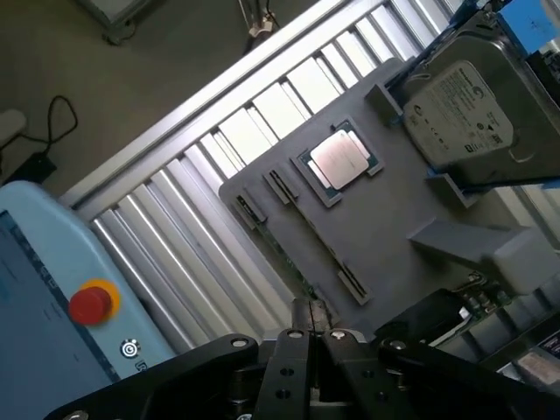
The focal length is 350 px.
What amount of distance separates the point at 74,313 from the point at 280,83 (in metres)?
0.266

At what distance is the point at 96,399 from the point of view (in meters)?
0.077

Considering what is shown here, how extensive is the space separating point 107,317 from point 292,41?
0.297 metres

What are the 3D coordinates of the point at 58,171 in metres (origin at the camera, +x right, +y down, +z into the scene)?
(-0.777, -0.148, 1.200)

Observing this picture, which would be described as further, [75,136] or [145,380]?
[75,136]

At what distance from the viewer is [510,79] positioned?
175mm

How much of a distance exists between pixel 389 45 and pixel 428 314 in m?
0.243

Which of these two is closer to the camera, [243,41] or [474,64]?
[474,64]

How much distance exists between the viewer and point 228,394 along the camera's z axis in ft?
0.330

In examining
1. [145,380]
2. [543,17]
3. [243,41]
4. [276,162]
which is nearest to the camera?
[145,380]

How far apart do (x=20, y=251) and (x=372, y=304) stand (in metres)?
0.314

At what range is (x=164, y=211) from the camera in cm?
33.0

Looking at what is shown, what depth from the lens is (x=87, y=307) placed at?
0.271m

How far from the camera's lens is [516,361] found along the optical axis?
307 mm

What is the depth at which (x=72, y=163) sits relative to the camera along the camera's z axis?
47.09 inches

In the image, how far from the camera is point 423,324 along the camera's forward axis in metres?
0.260

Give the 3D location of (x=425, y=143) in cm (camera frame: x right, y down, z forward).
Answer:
(12.4, -6.0, 29.1)
